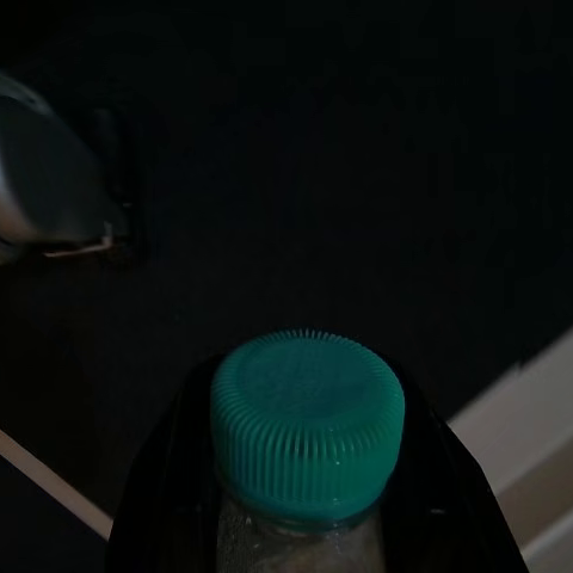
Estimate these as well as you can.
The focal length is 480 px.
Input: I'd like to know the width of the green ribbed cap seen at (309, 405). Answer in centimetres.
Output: 2.8 cm.
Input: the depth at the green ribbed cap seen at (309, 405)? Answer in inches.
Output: 2.7 in.
